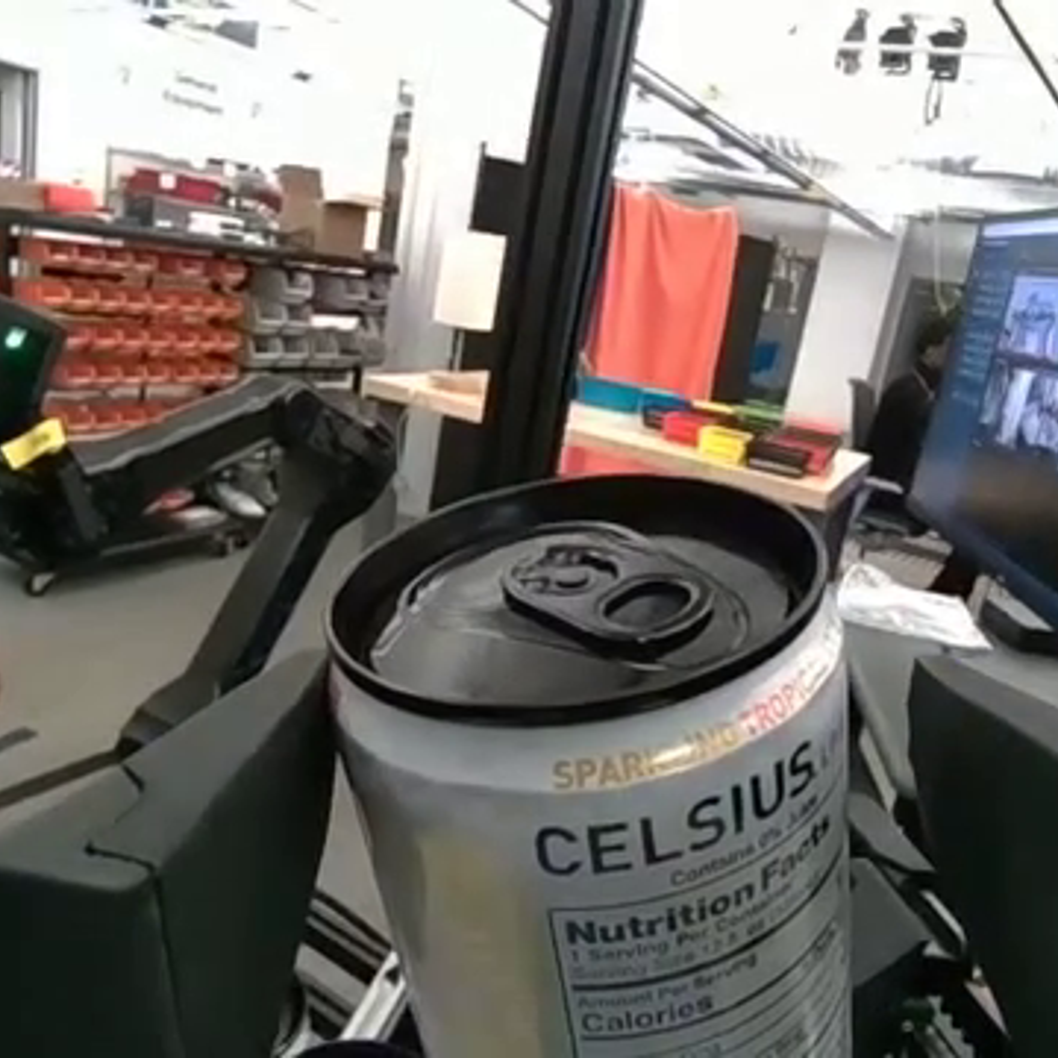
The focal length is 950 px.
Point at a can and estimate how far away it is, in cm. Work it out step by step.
Location: (586, 686)
Opposite edges: (348, 767), (844, 767)
Size in pixels = 844 - 348 = 496 px
Real size ~ 5.0 cm
Distance = focal length * real size / size in pixels = 950 * 5.0 / 496 = 9.6 cm
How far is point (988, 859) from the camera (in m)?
0.089
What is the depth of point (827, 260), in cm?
420.3
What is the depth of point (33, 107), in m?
3.304
